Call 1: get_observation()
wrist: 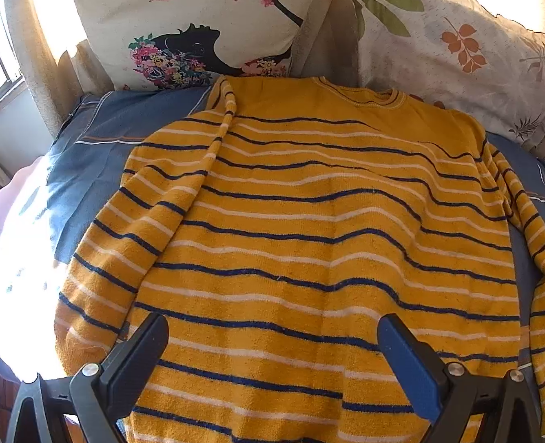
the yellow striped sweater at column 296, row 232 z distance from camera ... 8 inches
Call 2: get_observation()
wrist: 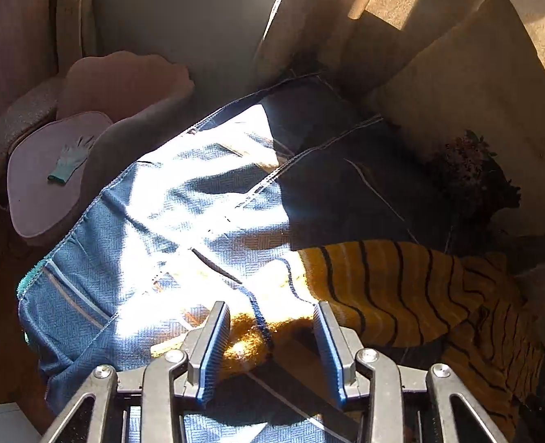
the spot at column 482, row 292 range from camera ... 9 inches
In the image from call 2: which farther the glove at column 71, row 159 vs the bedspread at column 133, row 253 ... The glove
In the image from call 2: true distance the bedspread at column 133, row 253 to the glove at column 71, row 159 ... 24 inches
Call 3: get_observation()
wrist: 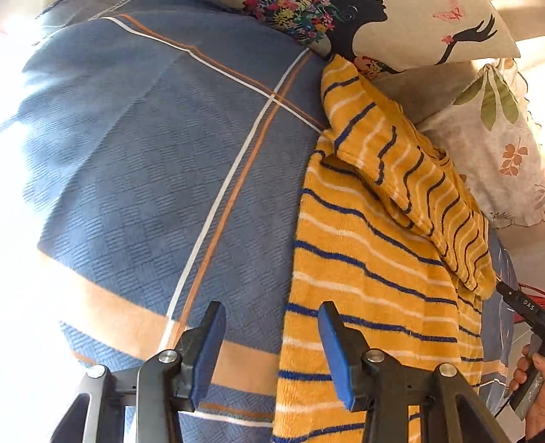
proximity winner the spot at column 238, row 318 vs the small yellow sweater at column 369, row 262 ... The spot at column 238, row 318
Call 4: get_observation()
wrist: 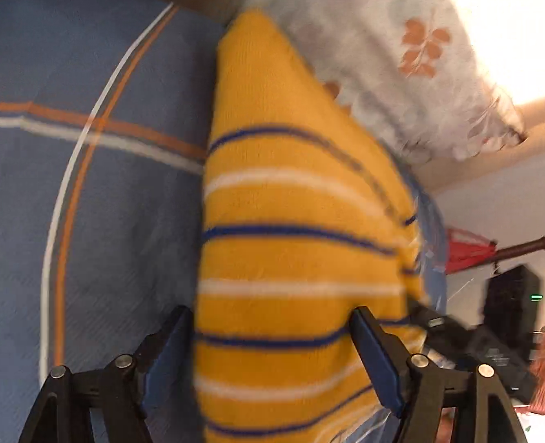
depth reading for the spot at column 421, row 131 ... 12 inches
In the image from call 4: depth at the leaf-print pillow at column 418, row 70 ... 8 inches
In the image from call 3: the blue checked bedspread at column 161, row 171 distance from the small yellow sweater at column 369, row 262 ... 6 inches
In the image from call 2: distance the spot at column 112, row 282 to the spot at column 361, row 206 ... 10 inches
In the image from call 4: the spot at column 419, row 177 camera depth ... 21 inches
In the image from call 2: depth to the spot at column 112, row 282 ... 6 inches
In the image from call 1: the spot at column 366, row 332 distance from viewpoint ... 5 inches
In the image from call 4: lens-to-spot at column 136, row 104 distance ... 5 inches
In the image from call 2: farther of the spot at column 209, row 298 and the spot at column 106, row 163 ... The spot at column 106, row 163
